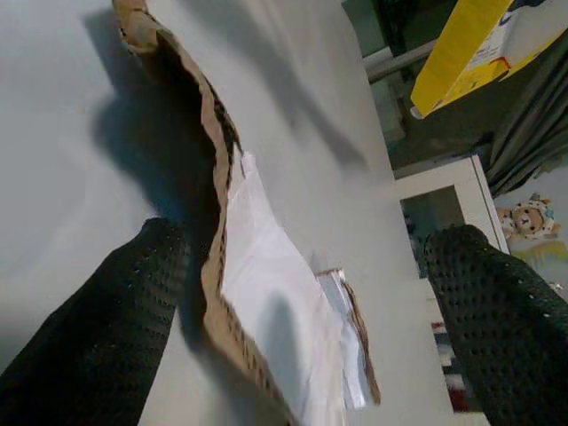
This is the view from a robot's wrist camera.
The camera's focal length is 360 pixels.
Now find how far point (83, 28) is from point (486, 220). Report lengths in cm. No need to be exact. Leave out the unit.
104

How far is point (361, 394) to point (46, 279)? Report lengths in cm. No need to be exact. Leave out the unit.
23

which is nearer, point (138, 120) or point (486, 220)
point (138, 120)

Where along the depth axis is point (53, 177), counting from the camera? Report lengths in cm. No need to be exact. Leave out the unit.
10

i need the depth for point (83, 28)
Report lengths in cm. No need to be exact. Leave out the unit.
12

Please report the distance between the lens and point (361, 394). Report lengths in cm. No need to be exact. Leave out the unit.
25

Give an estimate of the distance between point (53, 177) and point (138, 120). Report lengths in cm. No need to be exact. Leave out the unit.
4

